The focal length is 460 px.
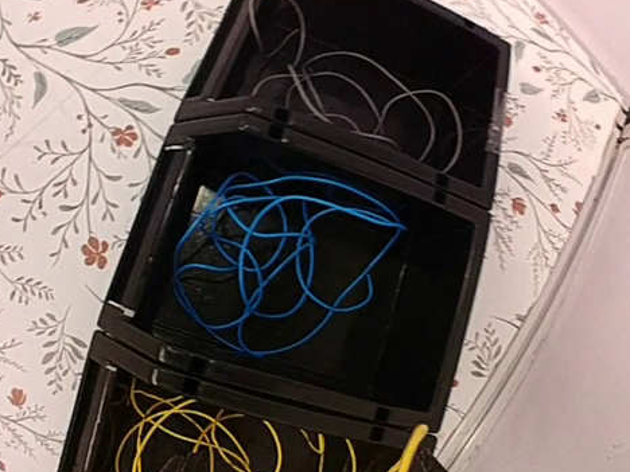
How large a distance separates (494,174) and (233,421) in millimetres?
208

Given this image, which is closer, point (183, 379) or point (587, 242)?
point (183, 379)

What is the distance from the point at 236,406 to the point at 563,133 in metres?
0.356

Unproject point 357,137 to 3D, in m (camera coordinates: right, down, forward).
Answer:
(0.021, -0.048, 0.222)

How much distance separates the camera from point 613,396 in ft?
0.877

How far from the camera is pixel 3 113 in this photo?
0.811 ft

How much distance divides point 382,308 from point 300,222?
7.7cm

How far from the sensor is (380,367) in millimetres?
281

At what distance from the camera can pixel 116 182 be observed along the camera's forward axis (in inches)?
10.34

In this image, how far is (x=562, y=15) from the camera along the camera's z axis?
15.87 inches

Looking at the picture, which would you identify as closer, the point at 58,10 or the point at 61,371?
the point at 61,371

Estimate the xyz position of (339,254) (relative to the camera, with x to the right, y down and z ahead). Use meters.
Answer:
(0.016, 0.012, 0.289)

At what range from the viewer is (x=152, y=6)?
0.286 metres

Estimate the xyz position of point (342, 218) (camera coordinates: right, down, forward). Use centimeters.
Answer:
(1.8, -1.1, 29.5)

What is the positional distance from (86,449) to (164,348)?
82 mm

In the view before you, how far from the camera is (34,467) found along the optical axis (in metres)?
0.221

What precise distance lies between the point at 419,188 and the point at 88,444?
0.214 m

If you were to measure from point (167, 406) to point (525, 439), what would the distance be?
0.270 metres

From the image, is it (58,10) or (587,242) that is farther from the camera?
(587,242)

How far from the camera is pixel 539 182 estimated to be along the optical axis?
13.73 inches

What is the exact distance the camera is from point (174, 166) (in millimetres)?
234

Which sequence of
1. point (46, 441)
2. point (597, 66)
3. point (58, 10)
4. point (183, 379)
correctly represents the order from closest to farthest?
1. point (183, 379)
2. point (46, 441)
3. point (58, 10)
4. point (597, 66)

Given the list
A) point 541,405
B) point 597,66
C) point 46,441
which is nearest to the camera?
point 46,441
